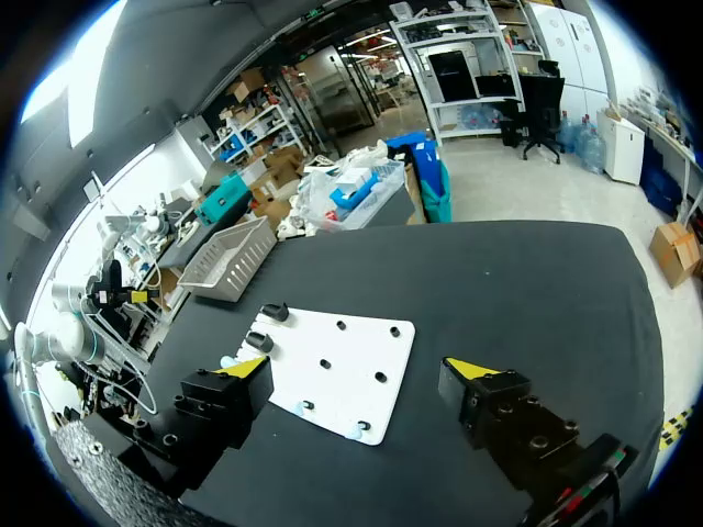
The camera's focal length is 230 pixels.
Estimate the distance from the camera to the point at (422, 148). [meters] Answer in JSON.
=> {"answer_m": 1.07}
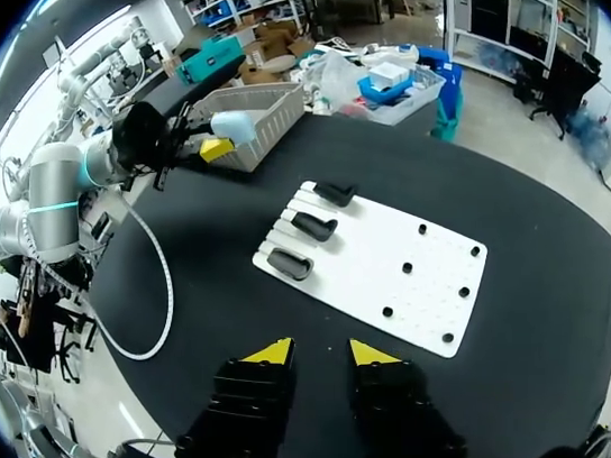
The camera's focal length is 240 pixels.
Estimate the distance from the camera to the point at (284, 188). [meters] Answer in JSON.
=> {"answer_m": 0.41}
